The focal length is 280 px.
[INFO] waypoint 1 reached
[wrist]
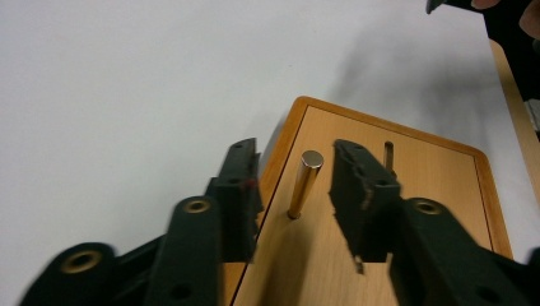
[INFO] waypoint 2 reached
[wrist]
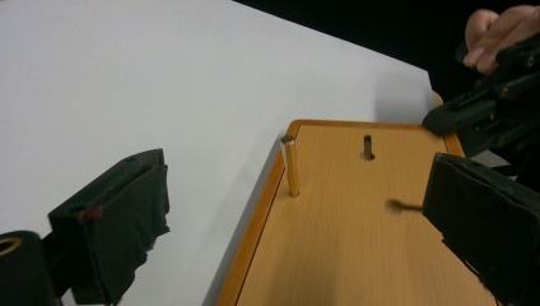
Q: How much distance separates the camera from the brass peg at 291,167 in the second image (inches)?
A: 6.4
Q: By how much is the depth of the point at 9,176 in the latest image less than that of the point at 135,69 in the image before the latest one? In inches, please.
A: 2.3
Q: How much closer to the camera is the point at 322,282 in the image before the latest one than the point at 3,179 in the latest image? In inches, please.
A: 1.9
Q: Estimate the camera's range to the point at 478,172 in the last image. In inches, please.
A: 2.8
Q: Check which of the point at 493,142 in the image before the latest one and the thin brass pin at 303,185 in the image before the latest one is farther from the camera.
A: point at 493,142 in the image before the latest one
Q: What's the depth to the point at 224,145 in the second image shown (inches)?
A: 8.6
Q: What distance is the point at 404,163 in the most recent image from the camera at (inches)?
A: 7.6
